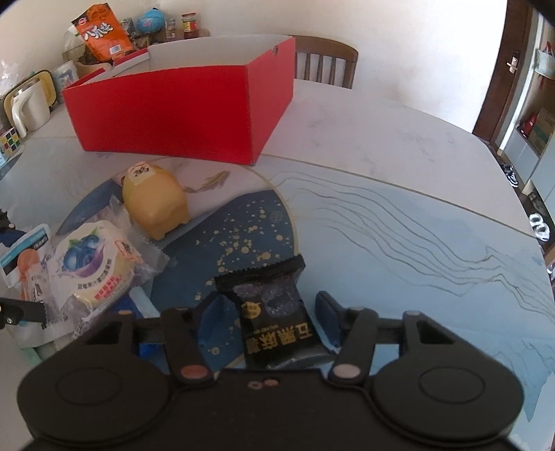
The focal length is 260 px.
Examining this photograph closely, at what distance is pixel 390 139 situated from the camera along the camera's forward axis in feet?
1.021

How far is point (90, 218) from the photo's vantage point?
0.213 m

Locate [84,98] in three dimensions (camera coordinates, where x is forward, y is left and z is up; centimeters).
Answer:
(21.9, 23.0, 17.1)

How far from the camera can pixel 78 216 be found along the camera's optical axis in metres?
0.218

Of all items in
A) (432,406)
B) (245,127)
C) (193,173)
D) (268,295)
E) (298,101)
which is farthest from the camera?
(298,101)

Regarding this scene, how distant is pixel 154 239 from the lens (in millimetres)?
193

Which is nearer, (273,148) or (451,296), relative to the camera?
(451,296)

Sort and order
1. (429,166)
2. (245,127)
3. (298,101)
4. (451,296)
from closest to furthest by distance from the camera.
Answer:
1. (451,296)
2. (245,127)
3. (429,166)
4. (298,101)

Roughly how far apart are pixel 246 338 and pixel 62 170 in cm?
36.5

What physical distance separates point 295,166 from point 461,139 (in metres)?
0.337

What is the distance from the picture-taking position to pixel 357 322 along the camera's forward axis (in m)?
0.083

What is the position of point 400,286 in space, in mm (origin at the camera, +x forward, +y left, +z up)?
(175, -97, -37)

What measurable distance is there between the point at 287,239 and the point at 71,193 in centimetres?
26.7

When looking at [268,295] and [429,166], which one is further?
[429,166]

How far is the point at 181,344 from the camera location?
0.068 metres

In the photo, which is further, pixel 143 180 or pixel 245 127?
pixel 245 127

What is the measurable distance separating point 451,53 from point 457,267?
3.459ft

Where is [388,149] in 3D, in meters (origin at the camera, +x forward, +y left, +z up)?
(0.293, -0.149, 0.113)

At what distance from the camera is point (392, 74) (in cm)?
83.3

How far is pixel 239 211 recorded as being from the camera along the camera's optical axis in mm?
220

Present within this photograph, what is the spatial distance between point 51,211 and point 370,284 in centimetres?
34.6

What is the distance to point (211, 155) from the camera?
0.260 meters

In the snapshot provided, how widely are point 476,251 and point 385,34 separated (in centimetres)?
99.9
